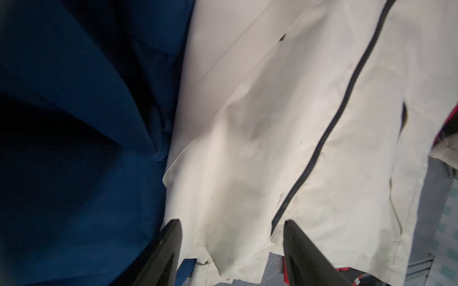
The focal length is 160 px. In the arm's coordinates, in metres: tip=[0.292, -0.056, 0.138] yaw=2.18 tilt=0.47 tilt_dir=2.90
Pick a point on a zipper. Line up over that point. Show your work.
Zipper: at (315, 157)
Going straight down, the gripper lands at: (204, 177)
Offset right in the picture ≈ 0.138 m
Offset up in the picture ≈ 0.010 m
Picture right, in the arm's axes = (cos(yaw), sin(yaw)) = (cos(2.18), sin(2.18)) = (-0.572, 0.820)
Picture up, in the arm's axes = (-sin(yaw), cos(yaw)) = (-0.820, -0.572)
Move = offset right × picture right + offset up × picture up = 0.138 × (-0.572, 0.820) + 0.010 × (-0.820, -0.572) = (-0.087, 0.107) m
Goal = tip + move = (0.292, -0.056) + (-0.087, 0.107) = (0.205, 0.051) m
Length of the move = √((-0.087)² + 0.107²) = 0.138 m
Lined up already (within 0.02 m)? 0.138 ≥ 0.02, so no
